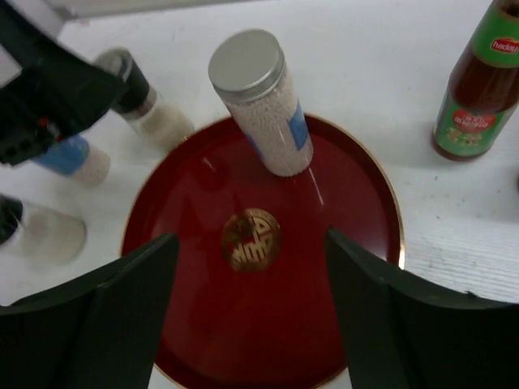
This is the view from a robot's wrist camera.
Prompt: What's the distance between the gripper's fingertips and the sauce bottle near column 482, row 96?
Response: About 20.0 centimetres.

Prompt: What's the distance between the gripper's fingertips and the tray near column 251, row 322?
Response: About 19.3 centimetres.

